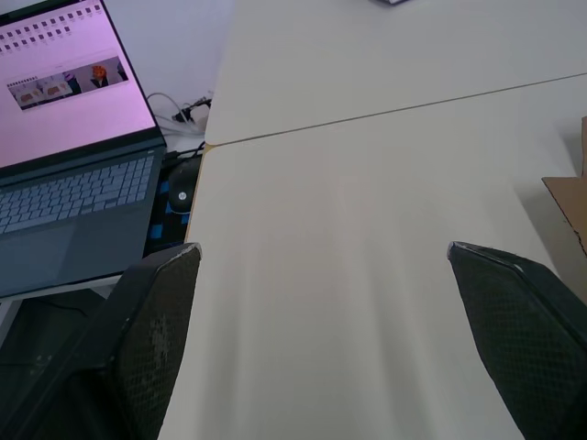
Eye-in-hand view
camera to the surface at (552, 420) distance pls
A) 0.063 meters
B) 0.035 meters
A
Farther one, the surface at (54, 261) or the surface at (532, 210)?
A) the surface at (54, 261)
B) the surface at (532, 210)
A
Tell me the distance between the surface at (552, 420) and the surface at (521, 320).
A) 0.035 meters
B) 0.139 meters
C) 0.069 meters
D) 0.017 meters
D
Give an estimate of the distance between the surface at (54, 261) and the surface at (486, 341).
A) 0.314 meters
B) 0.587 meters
B
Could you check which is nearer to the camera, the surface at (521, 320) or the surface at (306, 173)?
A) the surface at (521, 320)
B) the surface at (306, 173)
A
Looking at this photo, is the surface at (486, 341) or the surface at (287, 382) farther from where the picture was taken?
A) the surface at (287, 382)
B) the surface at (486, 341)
A
